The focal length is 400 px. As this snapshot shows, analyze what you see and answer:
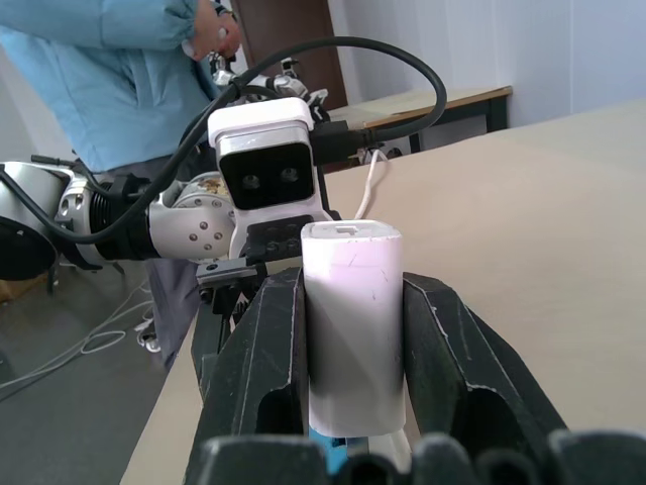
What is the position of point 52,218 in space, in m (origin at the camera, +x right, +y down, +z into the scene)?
(-0.172, -0.016, 0.255)

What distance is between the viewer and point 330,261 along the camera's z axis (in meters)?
0.08

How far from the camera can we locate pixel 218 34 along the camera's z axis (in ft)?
2.54

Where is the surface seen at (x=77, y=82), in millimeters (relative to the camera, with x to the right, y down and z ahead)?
(-478, -321, 780)

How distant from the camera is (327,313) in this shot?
0.08m

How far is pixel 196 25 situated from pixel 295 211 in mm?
703

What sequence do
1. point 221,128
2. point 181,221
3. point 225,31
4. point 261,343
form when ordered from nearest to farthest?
point 261,343 → point 221,128 → point 181,221 → point 225,31

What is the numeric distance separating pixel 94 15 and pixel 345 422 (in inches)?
32.54

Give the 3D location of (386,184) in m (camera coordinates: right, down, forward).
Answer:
(0.096, -0.083, 0.558)

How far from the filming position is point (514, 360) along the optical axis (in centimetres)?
6.4

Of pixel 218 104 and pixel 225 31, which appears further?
pixel 225 31

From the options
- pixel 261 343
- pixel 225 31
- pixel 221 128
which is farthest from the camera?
pixel 225 31

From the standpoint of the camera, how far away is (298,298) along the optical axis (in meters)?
0.08

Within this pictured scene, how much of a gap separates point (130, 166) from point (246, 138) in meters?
0.77

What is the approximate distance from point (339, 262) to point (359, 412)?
34 millimetres

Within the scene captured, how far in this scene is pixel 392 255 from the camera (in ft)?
0.27

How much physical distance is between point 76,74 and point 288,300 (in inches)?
35.93

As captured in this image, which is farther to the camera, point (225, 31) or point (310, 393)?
point (225, 31)

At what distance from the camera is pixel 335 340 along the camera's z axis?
0.08 metres

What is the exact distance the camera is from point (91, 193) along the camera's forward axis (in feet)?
0.85

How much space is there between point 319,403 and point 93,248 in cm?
22.3

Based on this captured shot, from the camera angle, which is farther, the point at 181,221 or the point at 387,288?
the point at 181,221

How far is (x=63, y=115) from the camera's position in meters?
0.81
